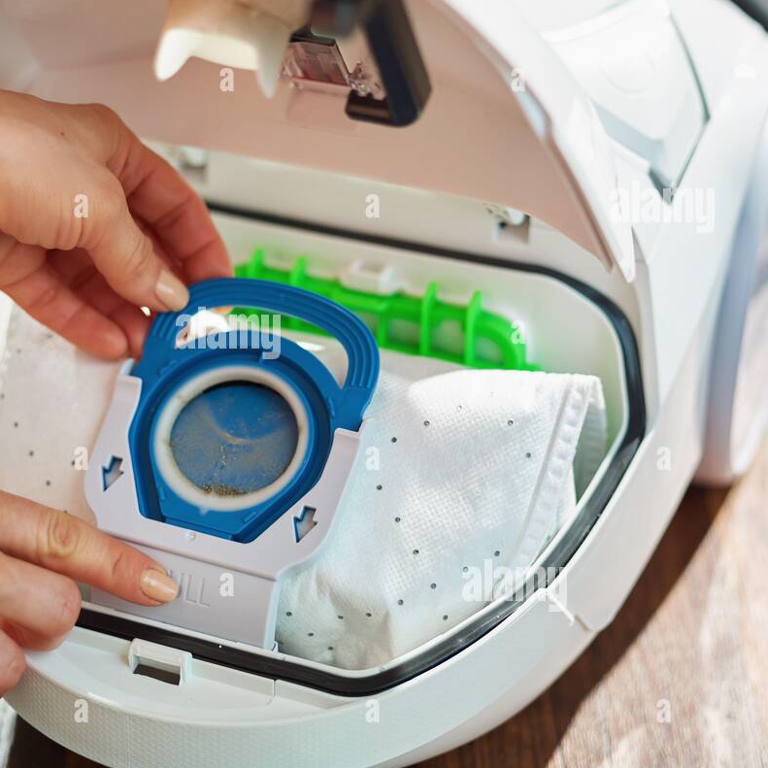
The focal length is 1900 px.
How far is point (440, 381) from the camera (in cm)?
71.3
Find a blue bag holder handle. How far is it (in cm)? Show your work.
Location: (246, 529)
Endpoints: (176, 625), (289, 286)
Size in pixels = √((289 − 176)² + (625 − 286)²) = 357 px
Real size ≈ 13.3 cm
Depth = focal length × real size / size in pixels = 1900 × 13.3 / 357 = 70.8 cm
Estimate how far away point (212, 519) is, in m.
0.701
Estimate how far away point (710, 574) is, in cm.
82.6
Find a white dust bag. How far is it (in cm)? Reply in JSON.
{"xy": [399, 497], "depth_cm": 69.4}
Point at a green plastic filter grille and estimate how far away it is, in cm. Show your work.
Location: (409, 318)
Endpoints: (237, 268), (535, 366)
Size in pixels = √((535 − 237)² + (366 − 268)²) = 314 px
Real size ≈ 12.9 cm
Depth = focal length × real size / size in pixels = 1900 × 12.9 / 314 = 78.1 cm
